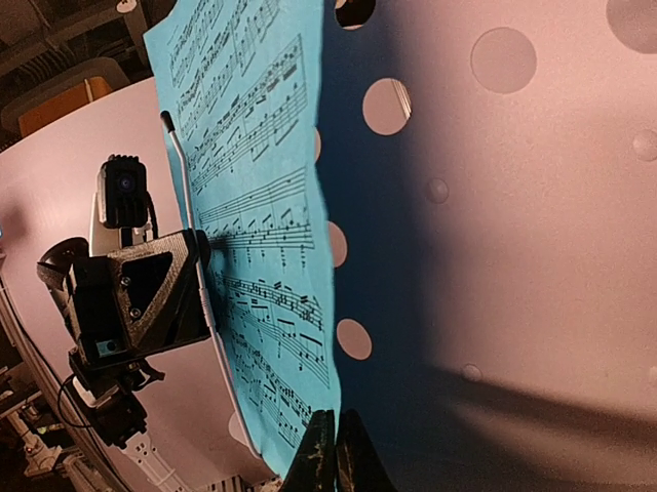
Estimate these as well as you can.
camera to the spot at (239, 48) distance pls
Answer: 11.1cm or so.
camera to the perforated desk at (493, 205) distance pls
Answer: 9.1cm or so.
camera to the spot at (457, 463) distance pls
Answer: 11.5cm or so.
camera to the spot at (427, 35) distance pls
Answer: 9.2cm or so.
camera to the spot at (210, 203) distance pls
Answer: 16.0cm or so.
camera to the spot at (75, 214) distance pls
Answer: 58.3cm or so.
